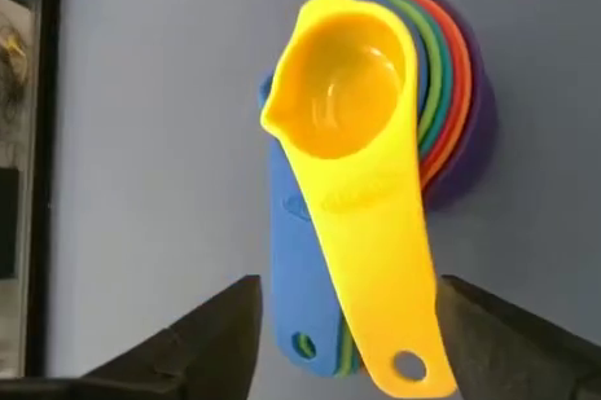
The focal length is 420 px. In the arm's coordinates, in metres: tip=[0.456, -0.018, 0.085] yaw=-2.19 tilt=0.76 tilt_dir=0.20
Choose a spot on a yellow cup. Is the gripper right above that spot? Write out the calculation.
Yellow cup: pixel (340, 79)
Where the gripper would land: (374, 293)
Error right in the image ≈ -0.011 m
Error up in the image ≈ 0.068 m
Image right, in the arm's axes = (cos(yaw), sin(yaw)) = (cos(-2.19), sin(-2.19)) = (-0.580, -0.814)
Image up, in the arm's axes = (-sin(yaw), cos(yaw)) = (0.814, -0.580)
Move = error right · image right + error up · image up = -0.011 · (-0.580, -0.814) + 0.068 · (0.814, -0.580) = (0.062, -0.030) m
Target = tip + move = (0.456, -0.018) + (0.062, -0.030) = (0.518, -0.048) m
Distance to move = √(0.062² + (-0.030)²) = 0.069 m
Lined up (within 0.02 m)? 0.069 ≥ 0.02, so no
